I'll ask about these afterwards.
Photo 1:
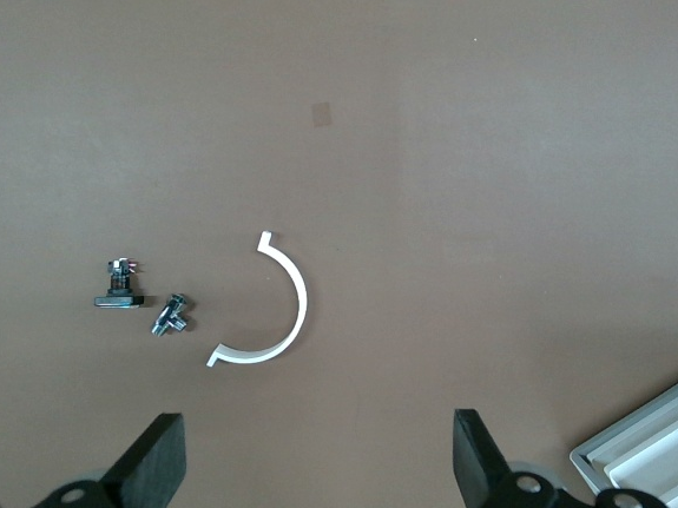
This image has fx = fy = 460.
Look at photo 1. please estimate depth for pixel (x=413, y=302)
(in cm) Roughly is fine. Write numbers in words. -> sixty-one centimetres
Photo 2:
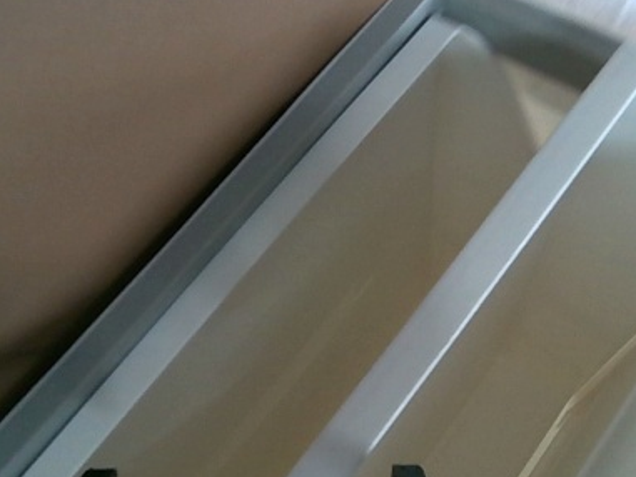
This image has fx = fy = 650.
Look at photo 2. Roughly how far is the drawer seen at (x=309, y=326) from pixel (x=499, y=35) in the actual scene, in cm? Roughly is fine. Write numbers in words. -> twelve centimetres
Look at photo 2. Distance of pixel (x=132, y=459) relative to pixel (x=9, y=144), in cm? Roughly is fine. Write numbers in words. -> ten centimetres
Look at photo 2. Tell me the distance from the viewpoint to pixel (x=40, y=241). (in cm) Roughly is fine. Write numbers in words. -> sixteen centimetres
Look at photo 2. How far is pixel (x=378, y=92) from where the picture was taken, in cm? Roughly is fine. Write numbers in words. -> twenty-two centimetres
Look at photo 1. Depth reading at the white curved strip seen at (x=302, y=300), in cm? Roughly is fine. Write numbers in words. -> sixty-one centimetres
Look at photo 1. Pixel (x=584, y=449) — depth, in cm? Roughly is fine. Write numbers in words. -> sixty centimetres
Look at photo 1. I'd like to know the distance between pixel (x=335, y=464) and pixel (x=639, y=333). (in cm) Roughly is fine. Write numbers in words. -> forty-five centimetres
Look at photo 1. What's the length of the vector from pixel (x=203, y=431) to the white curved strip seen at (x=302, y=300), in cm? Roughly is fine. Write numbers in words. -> twenty-four centimetres
